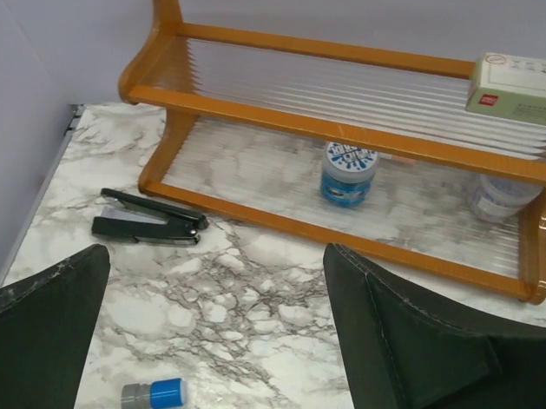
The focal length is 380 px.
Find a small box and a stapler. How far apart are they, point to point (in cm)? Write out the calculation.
Small box: pixel (528, 89), depth ≈ 33.0 cm
Stapler: pixel (152, 221), depth ≈ 49.2 cm
Difference across the image ≈ 38.9 cm
Depth difference = 49.2 - 33.0 = 16.2 cm
Straight-line distance = sqrt(difference across the image^2 + depth difference^2) = sqrt(38.9^2 + 16.2^2) = 42.1 cm
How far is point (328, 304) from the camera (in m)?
0.434
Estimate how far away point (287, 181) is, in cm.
53.2
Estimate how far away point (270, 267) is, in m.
0.466
